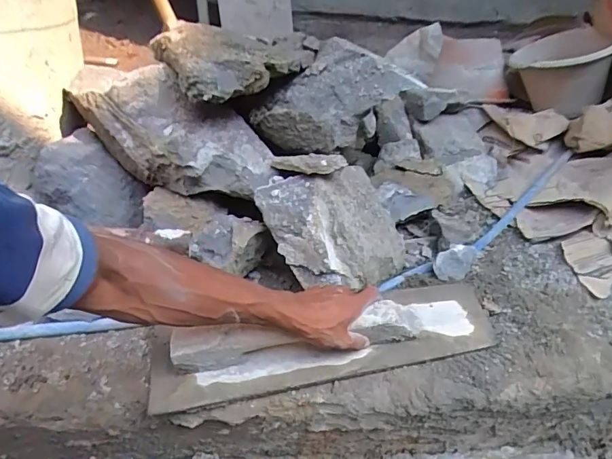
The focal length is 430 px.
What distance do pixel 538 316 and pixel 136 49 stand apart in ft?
5.74

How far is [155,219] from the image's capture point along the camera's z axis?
708mm

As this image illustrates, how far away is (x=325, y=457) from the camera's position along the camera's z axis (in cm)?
68.7

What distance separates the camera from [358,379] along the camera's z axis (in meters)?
0.60

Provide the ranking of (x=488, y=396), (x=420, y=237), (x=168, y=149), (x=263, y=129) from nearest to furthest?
1. (x=488, y=396)
2. (x=168, y=149)
3. (x=263, y=129)
4. (x=420, y=237)

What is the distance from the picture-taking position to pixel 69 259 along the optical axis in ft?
1.11

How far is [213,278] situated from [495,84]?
94.8 cm

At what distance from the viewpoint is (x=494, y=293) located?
72.6 cm

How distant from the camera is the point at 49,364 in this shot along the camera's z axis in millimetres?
599

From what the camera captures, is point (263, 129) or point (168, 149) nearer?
point (168, 149)

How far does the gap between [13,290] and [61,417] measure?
375 millimetres

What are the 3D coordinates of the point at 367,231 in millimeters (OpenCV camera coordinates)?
(100, 3, 701)

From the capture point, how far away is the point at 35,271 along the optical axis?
1.001ft

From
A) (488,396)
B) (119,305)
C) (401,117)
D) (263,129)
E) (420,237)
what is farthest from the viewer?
(401,117)

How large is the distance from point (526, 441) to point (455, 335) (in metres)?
0.24

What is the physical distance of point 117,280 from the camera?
1.364 feet

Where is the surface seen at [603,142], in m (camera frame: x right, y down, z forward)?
(0.669, -0.196, 0.938)

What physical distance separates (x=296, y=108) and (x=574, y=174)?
2.152 ft

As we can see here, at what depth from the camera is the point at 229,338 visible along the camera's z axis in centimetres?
55.7

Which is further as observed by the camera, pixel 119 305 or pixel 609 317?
pixel 609 317

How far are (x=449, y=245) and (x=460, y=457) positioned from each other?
34.9 centimetres

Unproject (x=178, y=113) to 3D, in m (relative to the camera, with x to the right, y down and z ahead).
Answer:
(-0.198, -0.182, 0.693)

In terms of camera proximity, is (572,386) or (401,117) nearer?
(572,386)
